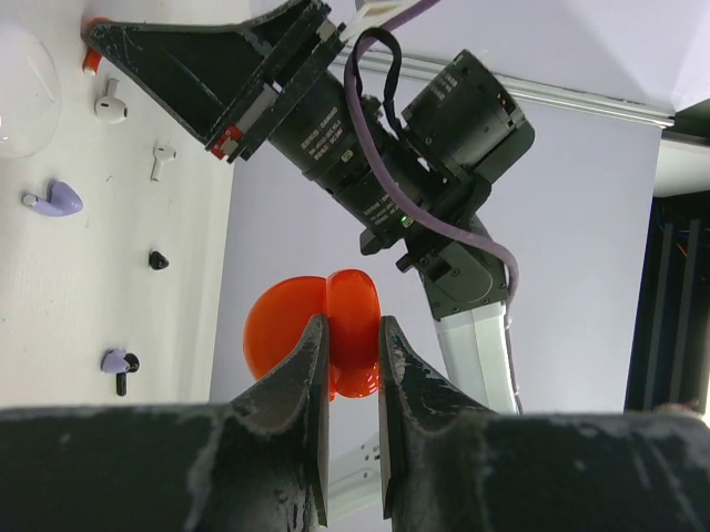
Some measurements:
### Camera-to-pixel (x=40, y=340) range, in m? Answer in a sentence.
I'd say 0.215 m.

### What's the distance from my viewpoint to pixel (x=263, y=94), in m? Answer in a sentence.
It's 0.230 m away.

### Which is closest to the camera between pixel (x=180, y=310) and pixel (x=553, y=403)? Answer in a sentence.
It's pixel (x=180, y=310).

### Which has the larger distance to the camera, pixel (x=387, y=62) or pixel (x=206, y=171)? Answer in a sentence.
Pixel (x=387, y=62) is more distant.

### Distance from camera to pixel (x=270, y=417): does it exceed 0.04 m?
Yes

